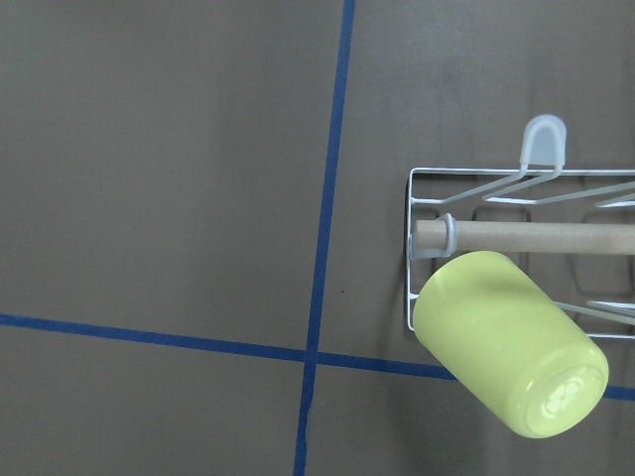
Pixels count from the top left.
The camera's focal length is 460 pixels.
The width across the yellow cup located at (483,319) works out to 6.3 cm.
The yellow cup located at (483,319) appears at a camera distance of 23.3 cm.
